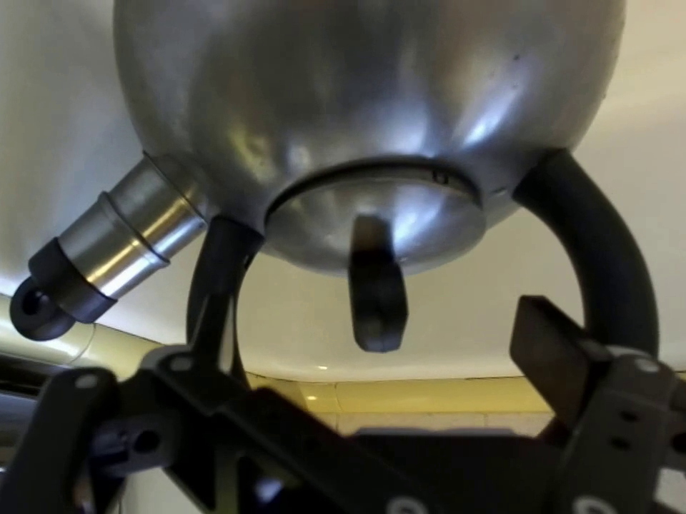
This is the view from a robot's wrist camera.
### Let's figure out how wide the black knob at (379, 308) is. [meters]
0.017 meters.

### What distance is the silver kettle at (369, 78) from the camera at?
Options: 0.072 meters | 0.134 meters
0.134 meters

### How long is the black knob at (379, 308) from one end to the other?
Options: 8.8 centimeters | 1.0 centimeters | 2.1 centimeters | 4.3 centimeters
4.3 centimeters

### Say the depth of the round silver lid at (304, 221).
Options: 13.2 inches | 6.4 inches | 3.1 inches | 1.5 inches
6.4 inches

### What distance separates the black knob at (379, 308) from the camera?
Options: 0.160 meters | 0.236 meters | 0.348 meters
0.160 meters

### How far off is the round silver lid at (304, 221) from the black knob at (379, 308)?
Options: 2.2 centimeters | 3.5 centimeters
3.5 centimeters

